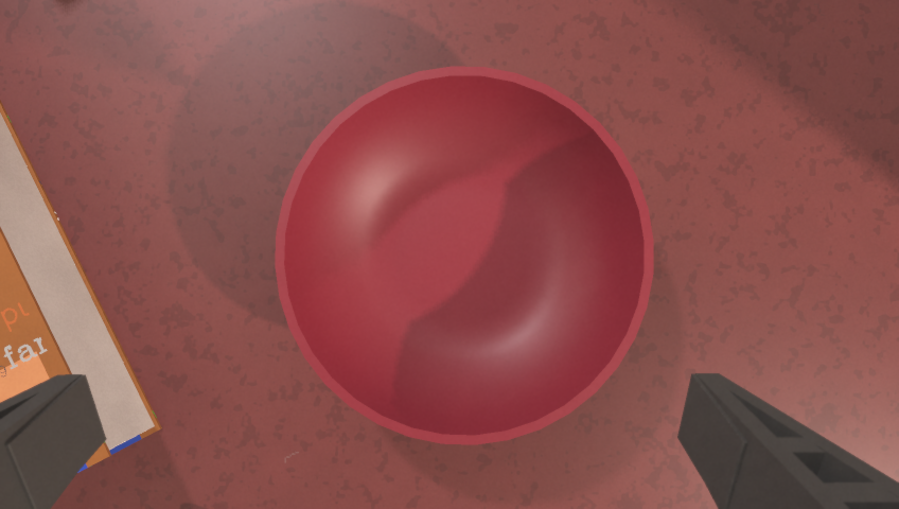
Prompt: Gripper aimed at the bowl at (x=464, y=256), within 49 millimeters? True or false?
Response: True.

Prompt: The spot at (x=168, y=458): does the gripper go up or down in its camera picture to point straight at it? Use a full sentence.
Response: In the camera picture, the jaws need to travel toward the spot at (x=168, y=458) by going down.

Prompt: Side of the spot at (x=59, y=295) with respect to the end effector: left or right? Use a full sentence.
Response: Relative to the gripper, the spot at (x=59, y=295) is on the left.

